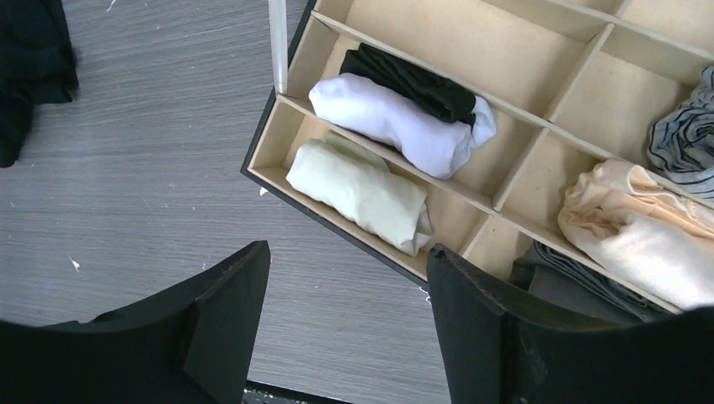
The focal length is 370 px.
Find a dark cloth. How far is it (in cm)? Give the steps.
Pixel: (437, 94)
Edge pixels: (405, 97), (419, 67)
Apparent span = √((419 − 405)² + (97 − 67)²) = 33 px
Real span ≈ 1.9 cm
Depth = focal length × real span / apparent span = 370 × 1.9 / 33 = 21.3 cm
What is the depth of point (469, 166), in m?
0.259
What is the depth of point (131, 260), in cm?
39.3
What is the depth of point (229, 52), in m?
0.315
